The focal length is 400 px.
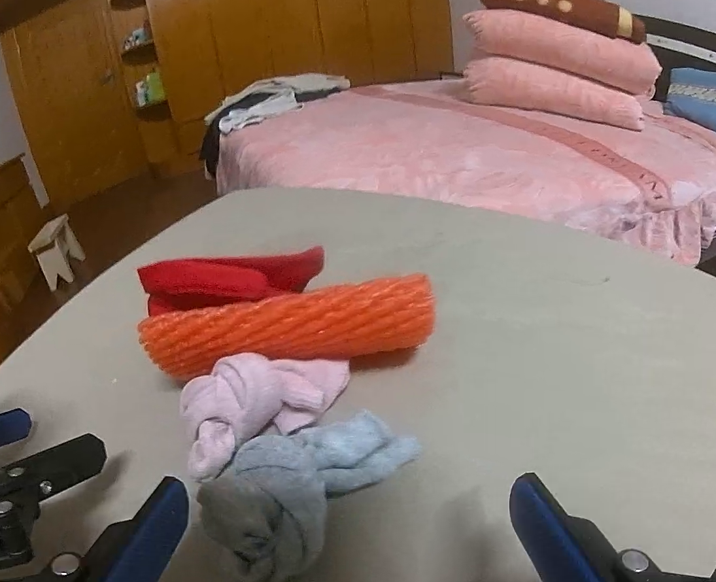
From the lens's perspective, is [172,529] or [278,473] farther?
[278,473]

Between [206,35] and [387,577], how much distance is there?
3.10 m

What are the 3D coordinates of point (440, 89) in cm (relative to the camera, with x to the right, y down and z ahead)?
(35.0, -88.3, 156.4)

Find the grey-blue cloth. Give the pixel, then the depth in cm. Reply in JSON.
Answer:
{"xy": [271, 519], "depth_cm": 10.4}

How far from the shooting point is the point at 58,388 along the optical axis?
8.38 inches

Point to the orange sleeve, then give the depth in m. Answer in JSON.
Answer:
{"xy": [289, 329], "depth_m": 0.161}

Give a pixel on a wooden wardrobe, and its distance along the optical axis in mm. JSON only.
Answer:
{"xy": [283, 36], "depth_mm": 2503}

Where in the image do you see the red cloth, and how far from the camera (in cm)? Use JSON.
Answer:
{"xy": [230, 277], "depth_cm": 18.4}

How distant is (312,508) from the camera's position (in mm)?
110

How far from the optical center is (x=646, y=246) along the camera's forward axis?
64.5cm

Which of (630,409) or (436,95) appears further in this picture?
(436,95)

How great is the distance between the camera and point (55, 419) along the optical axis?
0.19 metres

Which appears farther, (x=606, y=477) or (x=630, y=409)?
(x=630, y=409)

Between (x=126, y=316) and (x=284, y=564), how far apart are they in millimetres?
238

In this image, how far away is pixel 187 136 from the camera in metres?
2.62

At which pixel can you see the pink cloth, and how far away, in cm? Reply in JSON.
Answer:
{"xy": [250, 402], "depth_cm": 15.2}

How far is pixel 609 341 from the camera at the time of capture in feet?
0.66

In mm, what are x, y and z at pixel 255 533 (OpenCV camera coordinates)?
(-31, 71, 100)

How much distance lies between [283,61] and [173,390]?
302.9 cm

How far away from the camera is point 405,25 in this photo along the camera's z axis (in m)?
2.77

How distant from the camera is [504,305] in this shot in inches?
9.21

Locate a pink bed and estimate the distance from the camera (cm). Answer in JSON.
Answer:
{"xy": [480, 153], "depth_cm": 67.5}

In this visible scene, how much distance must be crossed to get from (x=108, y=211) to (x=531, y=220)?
9.639 ft
